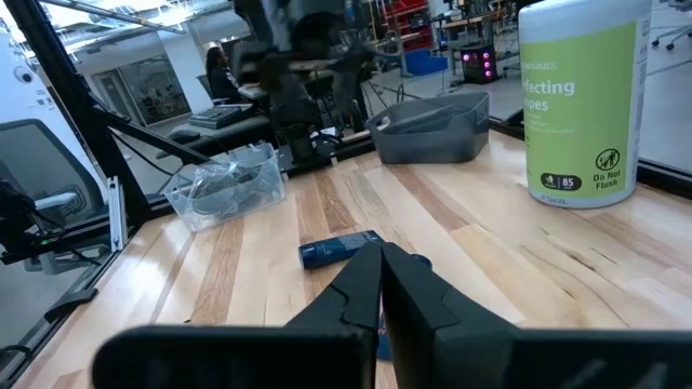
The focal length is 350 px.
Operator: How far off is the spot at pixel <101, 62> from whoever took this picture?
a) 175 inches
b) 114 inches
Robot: a) 175 inches
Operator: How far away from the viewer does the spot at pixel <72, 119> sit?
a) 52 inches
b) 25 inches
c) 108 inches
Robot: b) 25 inches
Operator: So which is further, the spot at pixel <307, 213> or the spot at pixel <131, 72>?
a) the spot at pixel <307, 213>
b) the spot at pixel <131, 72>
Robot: b) the spot at pixel <131, 72>
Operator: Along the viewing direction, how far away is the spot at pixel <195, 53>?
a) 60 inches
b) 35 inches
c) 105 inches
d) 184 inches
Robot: d) 184 inches
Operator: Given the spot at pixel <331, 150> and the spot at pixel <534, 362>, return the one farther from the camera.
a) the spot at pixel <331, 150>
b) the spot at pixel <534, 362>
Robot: a) the spot at pixel <331, 150>
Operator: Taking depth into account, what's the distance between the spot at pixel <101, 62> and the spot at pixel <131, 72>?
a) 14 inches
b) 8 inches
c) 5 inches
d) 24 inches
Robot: a) 14 inches
